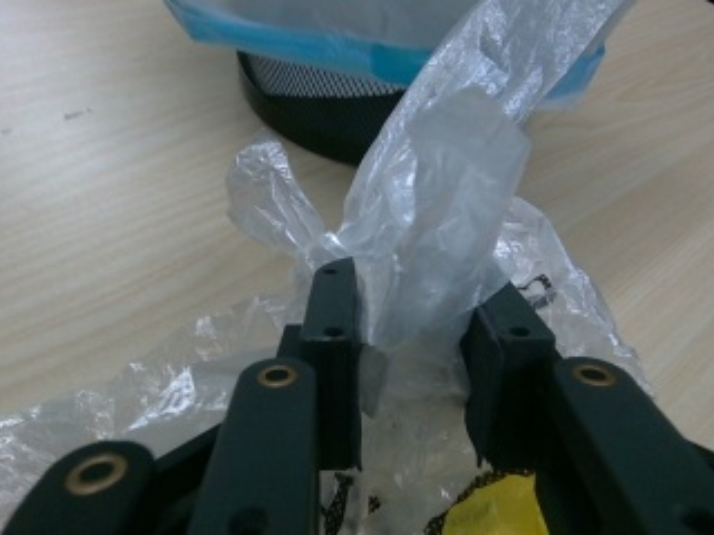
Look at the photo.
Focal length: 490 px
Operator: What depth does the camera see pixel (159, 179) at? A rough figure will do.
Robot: 0.25 meters
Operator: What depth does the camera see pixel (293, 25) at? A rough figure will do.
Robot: 0.18 meters
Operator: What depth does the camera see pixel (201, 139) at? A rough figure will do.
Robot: 0.27 meters
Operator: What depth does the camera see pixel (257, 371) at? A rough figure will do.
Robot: 0.07 meters
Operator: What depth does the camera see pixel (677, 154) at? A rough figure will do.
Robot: 0.33 meters
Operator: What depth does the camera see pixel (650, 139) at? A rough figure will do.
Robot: 0.33 meters
